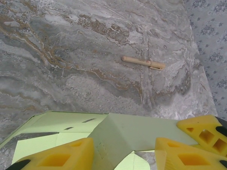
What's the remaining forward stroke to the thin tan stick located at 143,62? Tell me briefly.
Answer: About 26.0 cm, forward only.
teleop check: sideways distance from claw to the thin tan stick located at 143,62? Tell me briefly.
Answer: Best guess: 4.3 cm right.
